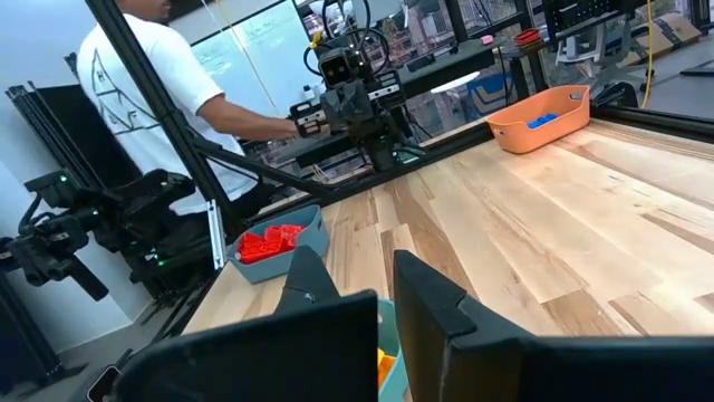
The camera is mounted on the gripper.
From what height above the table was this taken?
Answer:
0.239 meters
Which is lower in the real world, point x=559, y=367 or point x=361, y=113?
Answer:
Point x=361, y=113
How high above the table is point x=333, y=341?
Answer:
0.204 meters
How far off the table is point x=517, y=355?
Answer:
0.204 meters
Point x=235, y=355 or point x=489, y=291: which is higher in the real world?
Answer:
Point x=235, y=355
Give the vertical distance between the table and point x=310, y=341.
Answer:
0.207 meters
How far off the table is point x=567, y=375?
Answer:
0.201 meters
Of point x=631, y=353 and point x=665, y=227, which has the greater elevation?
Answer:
Point x=631, y=353
